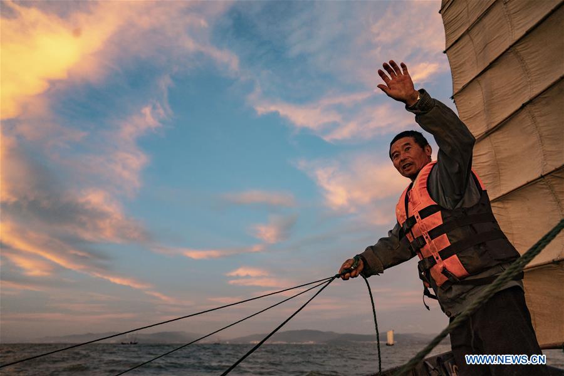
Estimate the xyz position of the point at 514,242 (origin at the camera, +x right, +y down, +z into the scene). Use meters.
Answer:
(5.18, 1.22, 7.75)

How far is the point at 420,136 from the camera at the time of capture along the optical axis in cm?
339

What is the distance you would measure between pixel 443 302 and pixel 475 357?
43 cm

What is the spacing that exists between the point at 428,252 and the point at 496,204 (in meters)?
6.65

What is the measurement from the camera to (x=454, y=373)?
4.36 metres

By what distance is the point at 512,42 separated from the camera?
8.02 metres

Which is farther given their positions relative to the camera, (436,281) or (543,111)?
(543,111)

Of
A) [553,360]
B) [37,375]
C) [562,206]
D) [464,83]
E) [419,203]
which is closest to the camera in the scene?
[419,203]

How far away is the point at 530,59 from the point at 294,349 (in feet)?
234

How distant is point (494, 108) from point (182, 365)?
26795 mm

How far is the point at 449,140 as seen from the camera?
2459mm

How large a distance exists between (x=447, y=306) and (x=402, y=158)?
136 cm

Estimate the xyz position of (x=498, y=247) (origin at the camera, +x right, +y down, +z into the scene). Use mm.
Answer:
(1605, 444, 2572)

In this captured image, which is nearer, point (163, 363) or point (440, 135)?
point (440, 135)

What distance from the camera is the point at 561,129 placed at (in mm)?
6930

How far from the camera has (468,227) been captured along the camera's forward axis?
8.86 ft

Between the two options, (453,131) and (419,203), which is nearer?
(453,131)

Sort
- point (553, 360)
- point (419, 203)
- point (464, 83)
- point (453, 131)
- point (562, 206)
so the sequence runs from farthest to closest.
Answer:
point (553, 360), point (464, 83), point (562, 206), point (419, 203), point (453, 131)

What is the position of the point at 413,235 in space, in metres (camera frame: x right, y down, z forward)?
(1.22, 0.44, 3.22)

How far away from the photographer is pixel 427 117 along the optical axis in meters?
2.50

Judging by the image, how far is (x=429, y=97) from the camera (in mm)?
2533

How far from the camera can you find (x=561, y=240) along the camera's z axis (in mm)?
6664

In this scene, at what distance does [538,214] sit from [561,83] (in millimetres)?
2695
